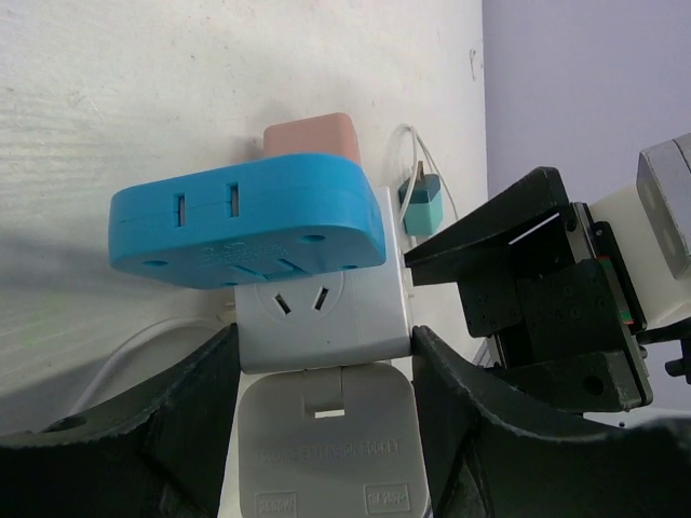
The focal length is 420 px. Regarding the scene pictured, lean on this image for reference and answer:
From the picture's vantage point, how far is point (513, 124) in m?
0.737

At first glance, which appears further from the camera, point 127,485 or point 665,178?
point 665,178

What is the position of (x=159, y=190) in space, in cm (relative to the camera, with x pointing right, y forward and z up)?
(-4.3, 9.4, 1.6)

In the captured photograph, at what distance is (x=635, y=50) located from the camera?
2.110 ft

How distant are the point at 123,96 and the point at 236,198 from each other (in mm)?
84

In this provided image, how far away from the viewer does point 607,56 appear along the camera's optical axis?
66.0 centimetres

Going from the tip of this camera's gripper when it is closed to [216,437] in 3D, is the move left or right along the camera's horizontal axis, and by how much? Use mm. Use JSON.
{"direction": "left", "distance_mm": 30}

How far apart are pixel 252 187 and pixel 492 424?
0.214 ft

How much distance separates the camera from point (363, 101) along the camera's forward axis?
302mm

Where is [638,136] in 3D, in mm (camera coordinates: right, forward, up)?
(455, 662, 200)

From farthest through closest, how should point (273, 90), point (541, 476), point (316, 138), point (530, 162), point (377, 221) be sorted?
point (530, 162)
point (273, 90)
point (316, 138)
point (377, 221)
point (541, 476)

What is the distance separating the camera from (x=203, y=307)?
6.83 inches

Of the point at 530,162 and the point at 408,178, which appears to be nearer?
the point at 408,178

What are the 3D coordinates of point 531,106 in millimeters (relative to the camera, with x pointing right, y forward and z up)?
(309, 720, 269)

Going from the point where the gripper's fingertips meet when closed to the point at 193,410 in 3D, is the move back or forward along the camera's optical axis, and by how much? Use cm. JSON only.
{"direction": "back", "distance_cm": 4.8}

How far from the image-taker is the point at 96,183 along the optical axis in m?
0.134

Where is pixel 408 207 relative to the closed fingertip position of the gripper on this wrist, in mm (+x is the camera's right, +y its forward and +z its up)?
(57, 216, 72)

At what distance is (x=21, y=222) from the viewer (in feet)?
0.380

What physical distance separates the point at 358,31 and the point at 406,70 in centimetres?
9.4

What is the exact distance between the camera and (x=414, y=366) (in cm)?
13.9

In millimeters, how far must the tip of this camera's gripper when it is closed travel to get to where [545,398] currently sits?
101

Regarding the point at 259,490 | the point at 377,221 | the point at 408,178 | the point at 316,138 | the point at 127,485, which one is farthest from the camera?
the point at 408,178

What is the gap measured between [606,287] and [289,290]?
129 mm

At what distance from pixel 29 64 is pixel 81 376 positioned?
0.093m

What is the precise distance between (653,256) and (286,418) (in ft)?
0.506

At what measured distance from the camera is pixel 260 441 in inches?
5.49

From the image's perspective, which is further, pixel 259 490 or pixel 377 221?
pixel 259 490
